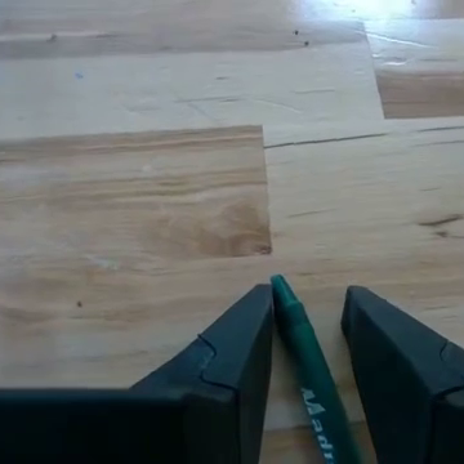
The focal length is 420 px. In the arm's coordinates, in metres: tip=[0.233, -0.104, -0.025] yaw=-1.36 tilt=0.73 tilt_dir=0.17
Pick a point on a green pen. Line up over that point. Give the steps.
Green pen: pixel (297, 355)
Going straight down, the gripper lands at: (314, 307)
Gap right in the picture ~ -0.006 m
Gap up in the picture ~ -0.014 m
Picture right, in the arm's axes = (cos(yaw), sin(yaw)) = (cos(-1.36), sin(-1.36)) = (0.209, -0.978)
Picture up, in the arm's axes = (-sin(yaw), cos(yaw)) = (0.978, 0.209)
Move = gap right * picture right + gap up * picture up = -0.006 * (0.209, -0.978) + (-0.014) * (0.978, 0.209) = (-0.015, 0.003) m
New position = tip + move = (0.233, -0.104) + (-0.015, 0.003) = (0.218, -0.101) m
Distance to move = sqrt((-0.015)**2 + 0.003**2) = 0.015 m
Lined up before the move (within 0.02 m)? 0.015 < 0.02, so yes
